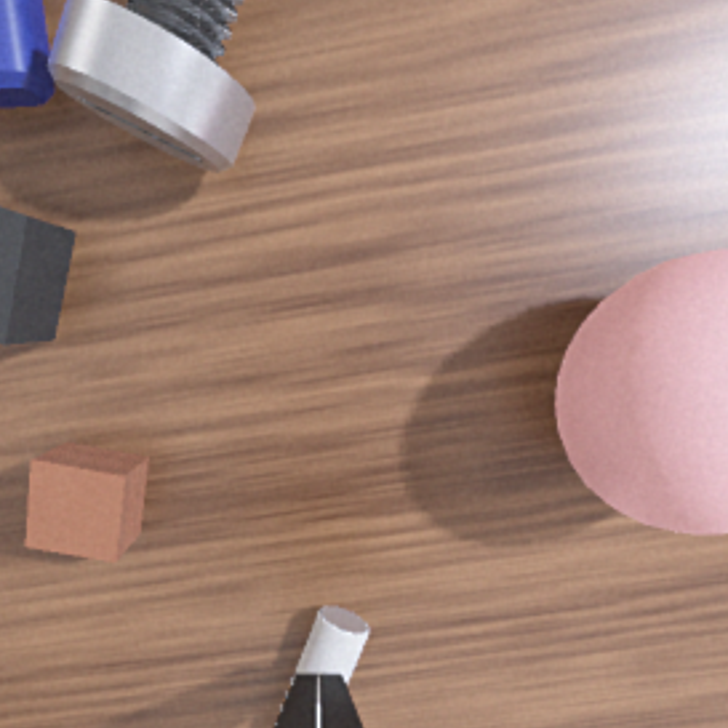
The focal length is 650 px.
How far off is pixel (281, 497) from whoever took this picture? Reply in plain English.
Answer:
16.7 cm or so.
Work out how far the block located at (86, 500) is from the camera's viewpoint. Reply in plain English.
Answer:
I'd say 14.2 cm.
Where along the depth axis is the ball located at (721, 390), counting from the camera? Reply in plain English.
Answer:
11.5 cm from the camera.
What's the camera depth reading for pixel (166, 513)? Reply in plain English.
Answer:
The camera is 16.5 cm from pixel (166, 513).
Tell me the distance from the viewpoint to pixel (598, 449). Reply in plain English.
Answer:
That's 13.0 cm.
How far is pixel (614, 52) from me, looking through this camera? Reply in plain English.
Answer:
16.5 cm, roughly.
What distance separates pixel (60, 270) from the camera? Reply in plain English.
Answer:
About 15.5 cm.
